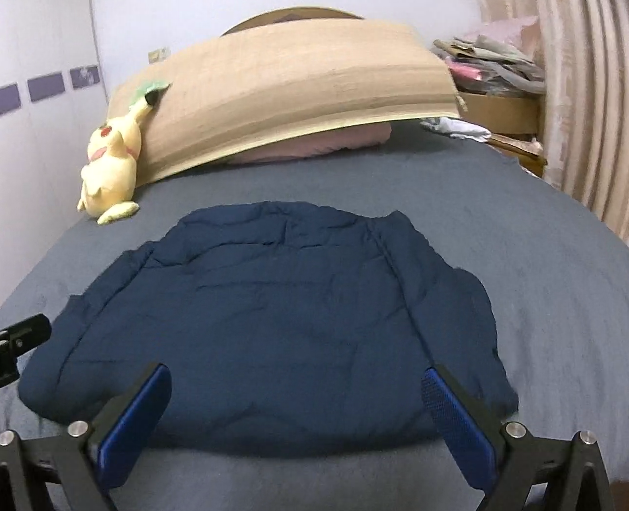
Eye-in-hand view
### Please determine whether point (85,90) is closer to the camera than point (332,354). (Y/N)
N

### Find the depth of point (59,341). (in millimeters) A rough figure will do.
223 millimetres

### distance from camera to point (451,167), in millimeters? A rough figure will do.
681 millimetres

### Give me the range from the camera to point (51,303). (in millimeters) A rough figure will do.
345 millimetres

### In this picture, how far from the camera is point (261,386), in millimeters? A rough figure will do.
203 millimetres

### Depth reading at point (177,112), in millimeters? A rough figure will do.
692 millimetres

